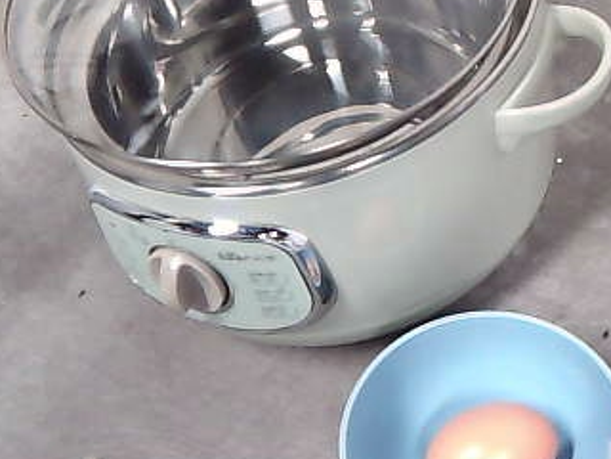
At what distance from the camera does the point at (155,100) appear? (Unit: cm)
47.3
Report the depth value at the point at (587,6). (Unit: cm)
57.3
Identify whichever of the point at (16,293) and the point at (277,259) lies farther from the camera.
point at (16,293)
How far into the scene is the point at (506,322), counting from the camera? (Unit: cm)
37.4
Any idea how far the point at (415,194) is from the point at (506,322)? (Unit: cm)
7.2
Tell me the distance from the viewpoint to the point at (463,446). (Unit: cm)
36.0
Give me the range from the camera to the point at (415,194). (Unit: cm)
35.9
